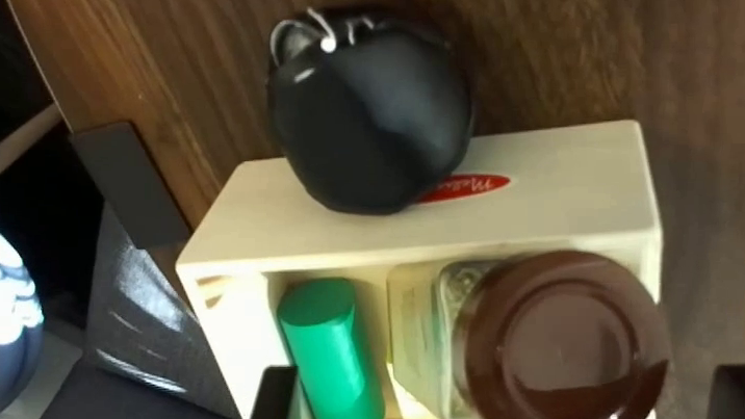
To touch the black pouch, would the camera have to travel farther than the green cylinder @ <332, 360> is from it? Return JSON.
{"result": "no"}
Trimming the image upward from its lower edge, which of the green cylinder @ <332, 360> or the black pouch is the last to be trimmed off? Return JSON.
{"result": "the black pouch"}
Under the rule 'ignore the black pouch unless it is the farther of it and the green cylinder @ <332, 360> from the lens', is the black pouch ignored? Return JSON.
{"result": "yes"}
